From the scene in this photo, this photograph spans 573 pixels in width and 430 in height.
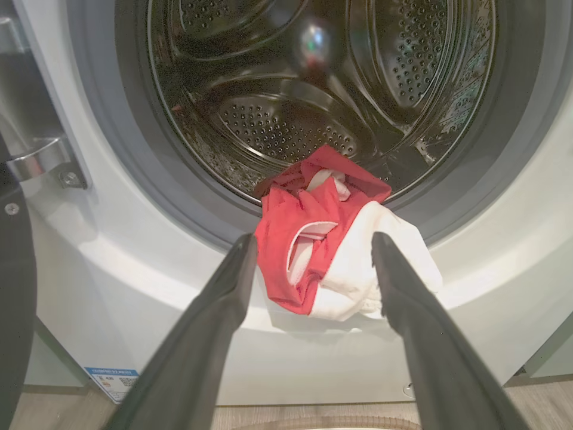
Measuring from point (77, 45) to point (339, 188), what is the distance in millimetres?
240

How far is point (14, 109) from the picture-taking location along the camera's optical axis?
0.19 m

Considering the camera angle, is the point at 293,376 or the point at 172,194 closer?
the point at 172,194

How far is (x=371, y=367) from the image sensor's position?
0.37m

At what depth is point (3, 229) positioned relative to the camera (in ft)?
0.64

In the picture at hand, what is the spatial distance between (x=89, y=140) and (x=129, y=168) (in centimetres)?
3.0

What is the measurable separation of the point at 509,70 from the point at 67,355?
55.9cm

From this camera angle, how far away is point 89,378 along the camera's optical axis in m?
0.43

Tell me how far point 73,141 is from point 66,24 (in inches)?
3.00

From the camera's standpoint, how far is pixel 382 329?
31.8cm

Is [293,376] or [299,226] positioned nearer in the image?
[299,226]

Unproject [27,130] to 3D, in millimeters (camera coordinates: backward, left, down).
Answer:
(-205, 171, -56)

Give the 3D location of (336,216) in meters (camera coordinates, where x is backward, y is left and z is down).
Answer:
(-0.287, -0.049, 0.002)

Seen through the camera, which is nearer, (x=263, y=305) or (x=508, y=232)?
(x=508, y=232)

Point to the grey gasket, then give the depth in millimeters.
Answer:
(138, 180), 238 millimeters

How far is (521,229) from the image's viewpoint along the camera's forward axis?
0.804 feet

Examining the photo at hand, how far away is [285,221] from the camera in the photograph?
0.906 ft

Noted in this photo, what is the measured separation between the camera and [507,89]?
0.641ft
